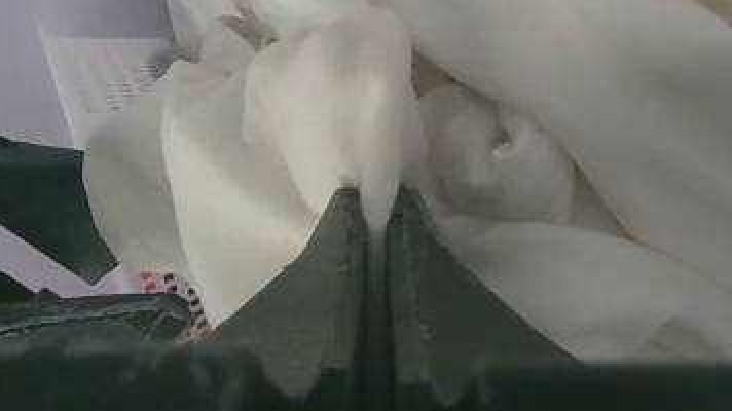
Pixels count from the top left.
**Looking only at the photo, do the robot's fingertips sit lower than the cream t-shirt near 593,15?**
Yes.

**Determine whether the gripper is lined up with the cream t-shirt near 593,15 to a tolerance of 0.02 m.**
No.

